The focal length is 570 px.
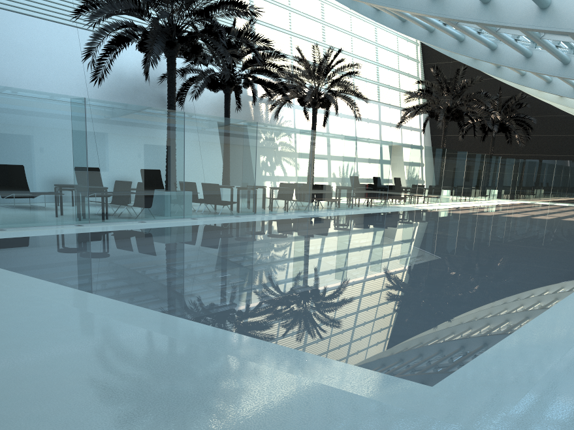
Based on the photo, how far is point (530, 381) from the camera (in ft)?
12.9

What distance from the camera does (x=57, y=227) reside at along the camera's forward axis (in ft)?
38.6

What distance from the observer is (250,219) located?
52.4ft

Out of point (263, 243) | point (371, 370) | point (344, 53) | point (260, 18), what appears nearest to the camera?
point (371, 370)

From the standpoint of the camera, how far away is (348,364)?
419 centimetres

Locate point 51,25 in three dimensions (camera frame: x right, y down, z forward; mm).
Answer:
(-7617, -6055, 19557)

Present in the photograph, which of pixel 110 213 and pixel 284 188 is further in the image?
pixel 284 188

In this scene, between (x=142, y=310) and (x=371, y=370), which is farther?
(x=142, y=310)

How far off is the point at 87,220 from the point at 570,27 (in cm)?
979

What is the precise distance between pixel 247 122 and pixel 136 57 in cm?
775

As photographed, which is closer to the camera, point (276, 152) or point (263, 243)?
point (263, 243)

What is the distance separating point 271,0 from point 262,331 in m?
27.1

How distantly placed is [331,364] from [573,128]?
3859cm

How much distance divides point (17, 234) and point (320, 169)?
11.3 metres

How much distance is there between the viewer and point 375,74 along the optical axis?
3746 centimetres

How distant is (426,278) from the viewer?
26.5ft

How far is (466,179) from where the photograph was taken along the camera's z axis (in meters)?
31.1

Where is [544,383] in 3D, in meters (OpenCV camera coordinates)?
(1.80, 1.17, 3.86)

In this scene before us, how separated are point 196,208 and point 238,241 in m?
4.35

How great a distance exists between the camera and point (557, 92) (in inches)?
824

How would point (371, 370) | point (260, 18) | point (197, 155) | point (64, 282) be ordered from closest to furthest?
point (371, 370) < point (64, 282) < point (197, 155) < point (260, 18)

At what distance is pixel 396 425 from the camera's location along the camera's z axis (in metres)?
3.07

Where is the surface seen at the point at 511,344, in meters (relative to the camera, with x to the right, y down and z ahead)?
(1.97, 1.13, 4.91)
